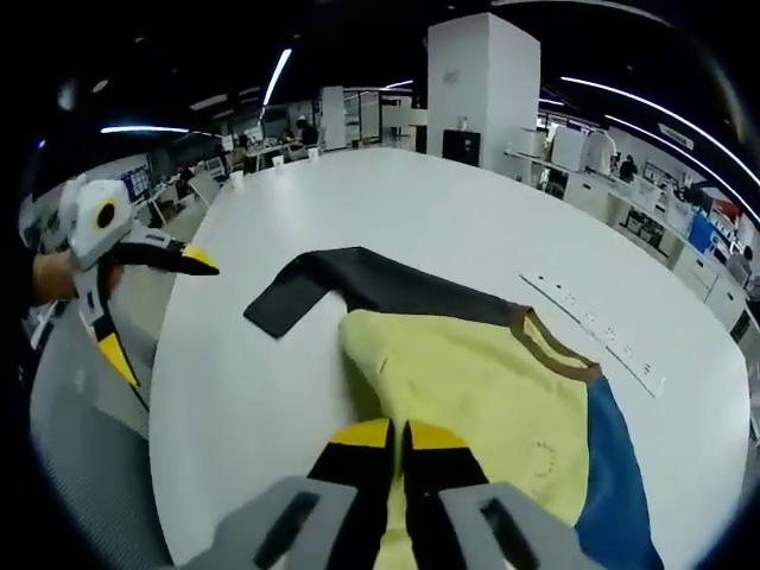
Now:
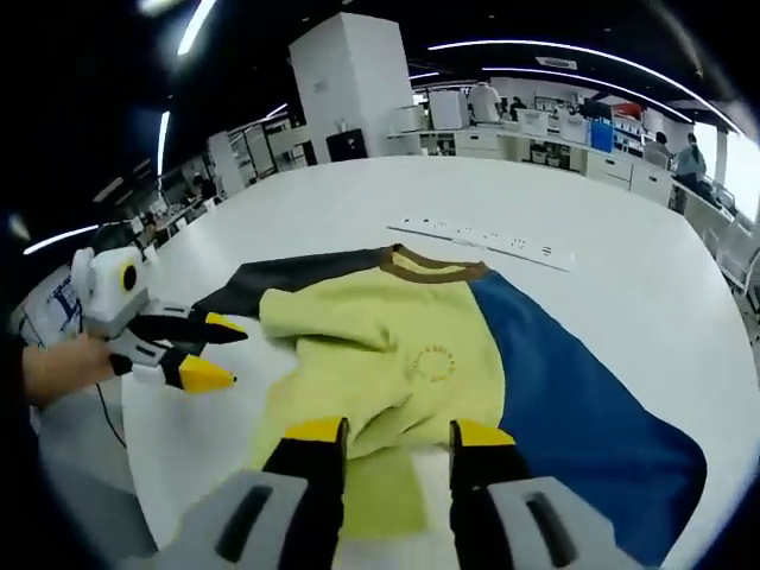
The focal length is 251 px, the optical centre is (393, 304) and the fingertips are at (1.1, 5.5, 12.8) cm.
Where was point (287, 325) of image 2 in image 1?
[393, 352]
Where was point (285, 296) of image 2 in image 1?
[402, 317]
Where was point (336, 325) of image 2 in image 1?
[452, 378]
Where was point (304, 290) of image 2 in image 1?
[426, 318]
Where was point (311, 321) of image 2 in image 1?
[427, 360]
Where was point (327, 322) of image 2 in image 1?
[443, 369]
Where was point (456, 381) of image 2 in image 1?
[551, 483]
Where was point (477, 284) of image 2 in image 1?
[592, 389]
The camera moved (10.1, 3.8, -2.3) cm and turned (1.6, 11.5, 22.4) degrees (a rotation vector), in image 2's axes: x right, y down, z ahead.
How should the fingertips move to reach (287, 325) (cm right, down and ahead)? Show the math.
In image 1: (393, 352)
Lens distortion: too large to triangulate
Depth ≈ 24.6 cm
Right of the camera ≈ -11.0 cm
Down from the camera ≈ 2.3 cm
From the fingertips = (right, down, depth) - fingertips = (-11.0, 2.3, 24.6) - (1.1, 5.5, 12.8) = (-12.1, -3.2, 11.8) cm
Is that point where the fingertips would close? no
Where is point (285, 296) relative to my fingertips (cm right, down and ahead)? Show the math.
In image 1: (402, 317)
Lens distortion: too large to triangulate
Depth ≈ 27.8 cm
Right of the camera ≈ -12.7 cm
Down from the camera ≈ -0.9 cm
From the fingertips = (right, down, depth) - fingertips = (-12.7, -0.9, 27.8) - (1.1, 5.5, 12.8) = (-13.8, -6.4, 15.0) cm
Is that point where the fingertips would close? no
